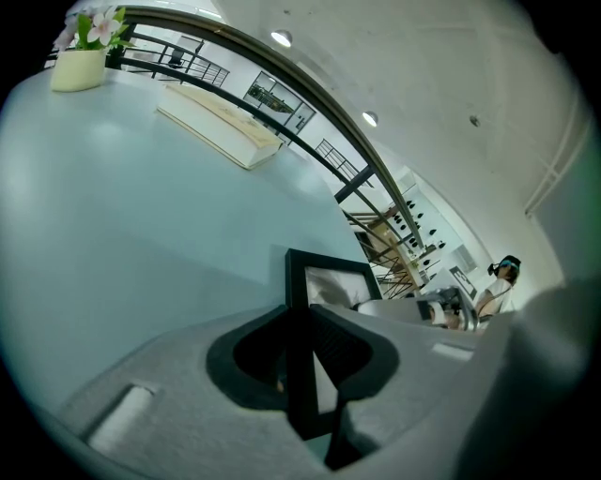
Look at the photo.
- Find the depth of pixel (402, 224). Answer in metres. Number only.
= 4.720
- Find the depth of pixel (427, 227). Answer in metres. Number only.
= 4.003
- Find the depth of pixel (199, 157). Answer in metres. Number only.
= 0.140
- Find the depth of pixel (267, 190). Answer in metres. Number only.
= 0.198
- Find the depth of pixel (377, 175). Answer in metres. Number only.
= 0.775
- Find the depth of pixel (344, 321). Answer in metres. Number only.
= 0.077
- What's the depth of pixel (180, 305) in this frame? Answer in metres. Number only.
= 0.064
